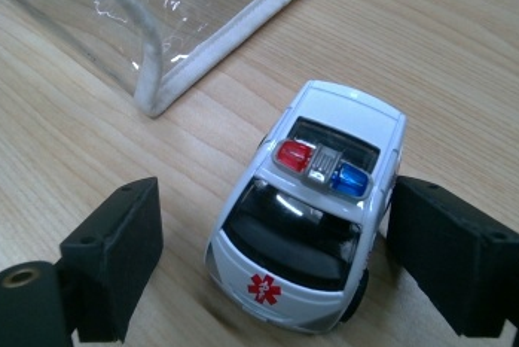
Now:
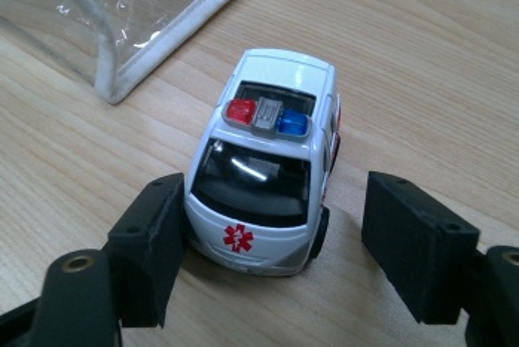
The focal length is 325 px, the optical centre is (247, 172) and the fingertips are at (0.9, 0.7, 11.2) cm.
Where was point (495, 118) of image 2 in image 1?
out of view
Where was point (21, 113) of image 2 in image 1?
[55, 119]
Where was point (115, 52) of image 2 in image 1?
[161, 65]
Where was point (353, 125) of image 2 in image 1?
[409, 163]
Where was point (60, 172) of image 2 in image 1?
[93, 189]
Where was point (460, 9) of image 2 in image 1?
out of view
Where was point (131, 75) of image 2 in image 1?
[173, 87]
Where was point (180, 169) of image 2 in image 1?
[221, 196]
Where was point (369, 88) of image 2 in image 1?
[427, 122]
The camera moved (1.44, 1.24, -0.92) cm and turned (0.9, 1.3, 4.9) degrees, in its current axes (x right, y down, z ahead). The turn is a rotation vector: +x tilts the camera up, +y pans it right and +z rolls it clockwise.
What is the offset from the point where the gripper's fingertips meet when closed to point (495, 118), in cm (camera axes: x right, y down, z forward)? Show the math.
Match in image 1: out of view, so can't triangulate
Depth ≈ 13.2 cm
Right of the camera = (x - centre x) * depth / focal length = (495 - 247) * 13.2 / 325 = 10.1 cm
Down from the camera = (y - centre y) * depth / focal length = (118 - 172) * 13.2 / 325 = -2.2 cm
From the fingertips = (right, down, depth) - fingertips = (10.1, -2.2, 13.2) - (0.9, 0.7, 11.2) = (9.2, -2.9, 2.0) cm
Is that point where the fingertips would close? no
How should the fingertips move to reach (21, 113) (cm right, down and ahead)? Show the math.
Match in image 1: (55, 119)
Lens distortion: small
With the camera's turn undone = (55, 119) rotated by (-0.9, -1.3, -4.9) degrees = (42, 141)
Parallax in y = 141 - 113 = 28 px
Pixels from centre = 141 - 172 = -31 px
Depth = (focal length * move down - pixels from centre * move ahead) / parallax = (325 * 1.24 - (-31) * (-0.92)) / 28 = (403 - 28.52) / 28 = 374.48 / 28 = 13.4 cm
Right of the camera = (x - centre x) * depth / focal length = (21 - 247) * 13.4 / 325 = -9.3 cm
Down from the camera = (y - centre y) * depth / focal length = (113 - 172) * 13.4 / 325 = -2.4 cm
From the fingertips = (right, down, depth) - fingertips = (-9.3, -2.4, 13.4) - (0.9, 0.7, 11.2) = (-10.2, -3.1, 2.2) cm
Is that point where the fingertips would close? no
